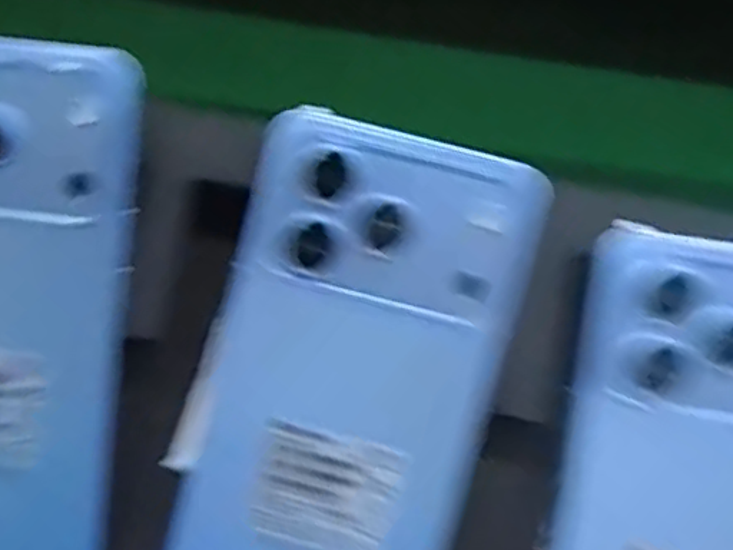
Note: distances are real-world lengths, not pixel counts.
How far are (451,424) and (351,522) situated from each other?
41 millimetres

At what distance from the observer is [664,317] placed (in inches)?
9.76

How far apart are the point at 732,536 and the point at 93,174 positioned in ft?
0.666

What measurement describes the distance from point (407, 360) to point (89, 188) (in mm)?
103

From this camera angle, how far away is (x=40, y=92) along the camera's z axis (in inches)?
8.51

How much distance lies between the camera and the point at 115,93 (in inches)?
8.61

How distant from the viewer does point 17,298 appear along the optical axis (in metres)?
0.228

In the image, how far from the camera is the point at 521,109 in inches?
23.82

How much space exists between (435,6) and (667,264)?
55.5 centimetres

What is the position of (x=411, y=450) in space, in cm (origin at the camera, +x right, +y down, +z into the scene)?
(1.1, 5.0, 25.1)

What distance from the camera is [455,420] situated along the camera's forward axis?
251mm

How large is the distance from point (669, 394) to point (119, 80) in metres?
0.176

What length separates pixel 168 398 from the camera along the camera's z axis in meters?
0.266

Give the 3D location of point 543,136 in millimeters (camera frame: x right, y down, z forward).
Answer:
(122, -100, 608)

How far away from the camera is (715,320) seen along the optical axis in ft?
0.812

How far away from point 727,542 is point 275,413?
12.9 cm

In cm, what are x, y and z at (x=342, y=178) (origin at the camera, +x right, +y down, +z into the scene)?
(-0.7, -2.8, 23.5)

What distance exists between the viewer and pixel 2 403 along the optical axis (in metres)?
0.236
